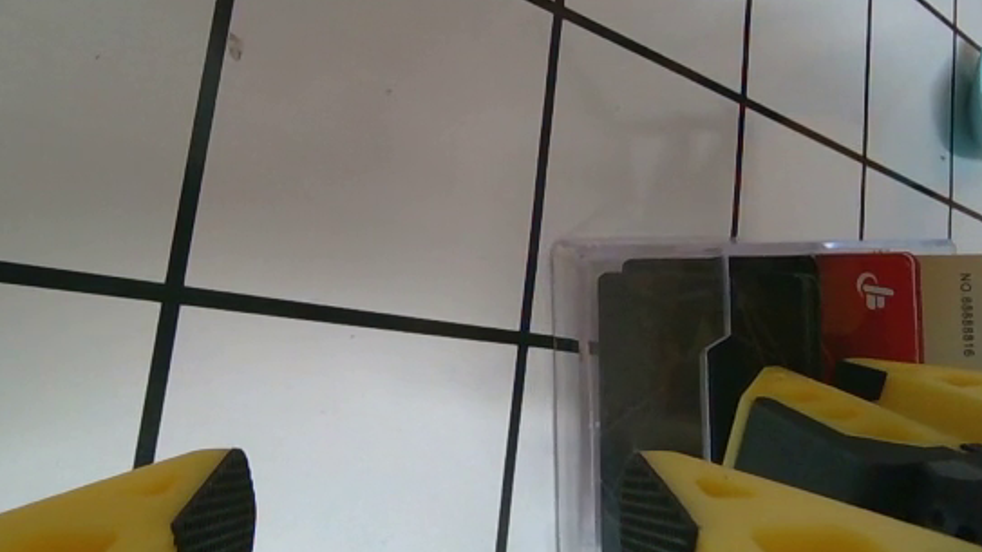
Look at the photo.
* **the red card at 870,290 offset left or right:** right: 12.4 cm
* **depth of the red card at 870,290:** 20.2 cm
